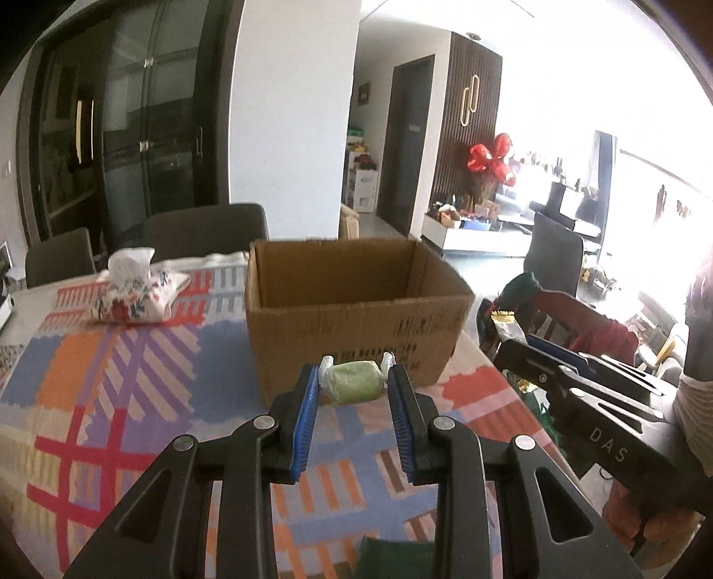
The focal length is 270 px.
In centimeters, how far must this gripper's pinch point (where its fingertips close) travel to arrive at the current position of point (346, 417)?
19.6

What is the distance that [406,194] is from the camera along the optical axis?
297.2cm

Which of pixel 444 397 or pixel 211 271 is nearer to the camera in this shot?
pixel 444 397

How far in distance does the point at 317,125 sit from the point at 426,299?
125.6 cm

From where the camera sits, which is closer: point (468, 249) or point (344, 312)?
point (344, 312)

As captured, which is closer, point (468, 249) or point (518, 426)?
point (518, 426)

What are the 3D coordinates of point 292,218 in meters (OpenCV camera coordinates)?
(-0.322, -0.445, 1.373)

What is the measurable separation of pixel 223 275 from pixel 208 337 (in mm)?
184

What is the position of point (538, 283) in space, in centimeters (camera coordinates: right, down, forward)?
(42.0, -4.4, 52.0)

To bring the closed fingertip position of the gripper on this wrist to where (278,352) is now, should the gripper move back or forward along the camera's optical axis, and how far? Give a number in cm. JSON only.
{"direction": "forward", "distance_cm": 11.1}

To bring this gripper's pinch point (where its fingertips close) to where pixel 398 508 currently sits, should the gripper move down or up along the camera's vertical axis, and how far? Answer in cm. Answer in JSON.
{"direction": "down", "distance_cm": 16.7}

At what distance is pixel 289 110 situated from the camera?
1.043 m

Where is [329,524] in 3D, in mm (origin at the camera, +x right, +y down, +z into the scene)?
(-22, 207, 193)

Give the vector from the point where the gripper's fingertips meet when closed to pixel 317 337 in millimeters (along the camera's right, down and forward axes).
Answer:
(-32, -4, 111)

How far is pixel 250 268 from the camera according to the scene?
26.4 cm

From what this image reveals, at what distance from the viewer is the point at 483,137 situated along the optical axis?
2.069m

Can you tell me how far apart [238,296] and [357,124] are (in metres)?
4.243

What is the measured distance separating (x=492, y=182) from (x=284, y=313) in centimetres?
269.4

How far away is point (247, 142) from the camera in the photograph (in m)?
1.067

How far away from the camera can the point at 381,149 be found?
10.369 ft

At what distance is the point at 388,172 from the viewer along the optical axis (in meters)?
3.206

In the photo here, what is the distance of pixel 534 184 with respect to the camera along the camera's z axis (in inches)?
100.16

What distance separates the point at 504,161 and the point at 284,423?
2932 millimetres

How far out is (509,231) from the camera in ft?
7.949

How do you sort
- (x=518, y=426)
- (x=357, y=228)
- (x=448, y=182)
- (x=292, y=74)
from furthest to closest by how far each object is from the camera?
1. (x=448, y=182)
2. (x=357, y=228)
3. (x=292, y=74)
4. (x=518, y=426)

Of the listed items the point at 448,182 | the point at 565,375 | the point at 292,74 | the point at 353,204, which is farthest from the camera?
the point at 353,204

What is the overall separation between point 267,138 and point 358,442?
1310mm
